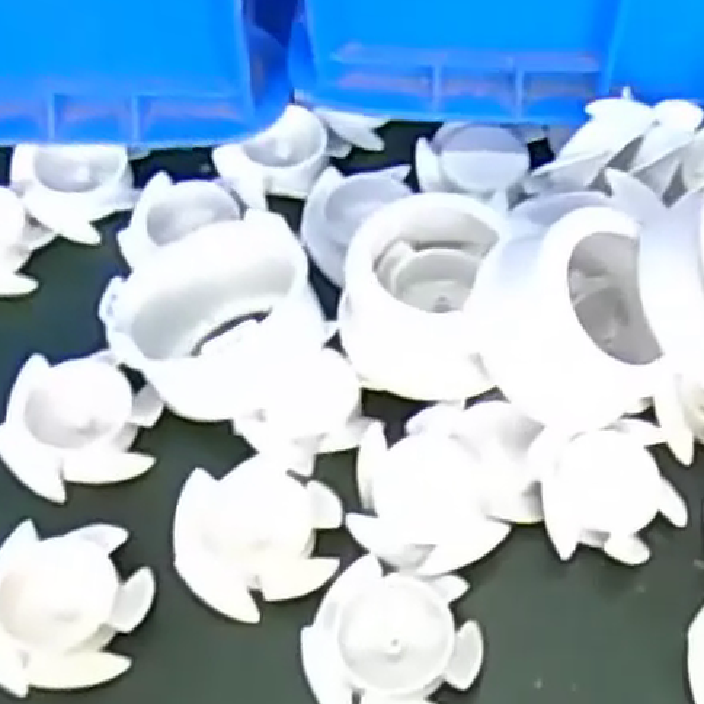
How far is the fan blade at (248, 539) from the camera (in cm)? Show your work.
Edges: (173, 522), (342, 522)
Real size: about 4.2 cm
Size in pixels = 342 - 173 = 169 px
Focal length: about 1130 px
Depth = focal length * real size / size in pixels = 1130 * 4.2 / 169 = 28.1 cm
